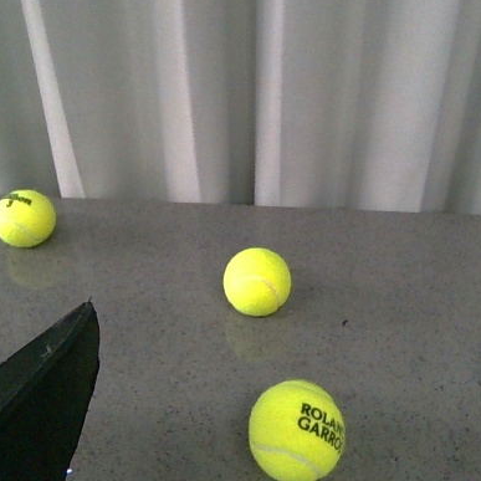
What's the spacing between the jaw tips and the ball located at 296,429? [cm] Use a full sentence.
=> The distance separating the ball located at 296,429 from the fingertips is 25.2 cm.
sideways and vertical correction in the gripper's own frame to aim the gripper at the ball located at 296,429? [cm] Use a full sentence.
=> It's 1.8 cm to the right and 21.5 cm down in the gripper's frame.
